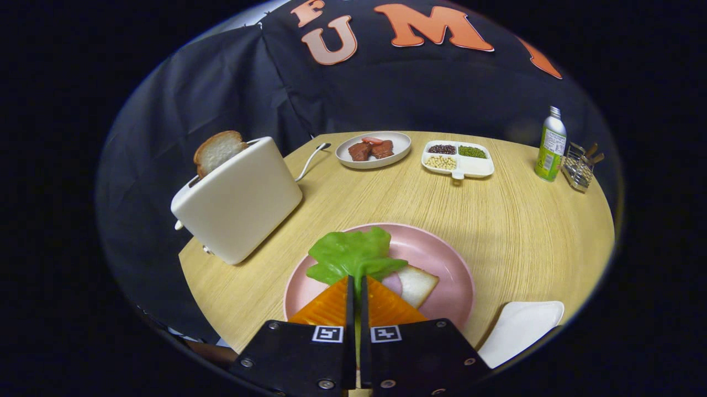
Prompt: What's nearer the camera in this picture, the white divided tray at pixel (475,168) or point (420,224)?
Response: Point (420,224), it seems.

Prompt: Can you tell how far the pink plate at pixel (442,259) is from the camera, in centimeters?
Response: Roughly 18.2 centimeters from the viewpoint.

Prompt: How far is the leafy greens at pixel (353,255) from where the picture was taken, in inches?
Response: It's about 6.3 inches away.

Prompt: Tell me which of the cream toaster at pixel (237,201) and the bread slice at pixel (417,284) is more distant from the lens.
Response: The cream toaster is deeper.

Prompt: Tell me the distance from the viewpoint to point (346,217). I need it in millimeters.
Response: It's 303 millimeters away.

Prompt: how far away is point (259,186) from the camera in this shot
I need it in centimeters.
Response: 25.9 centimeters from the camera.

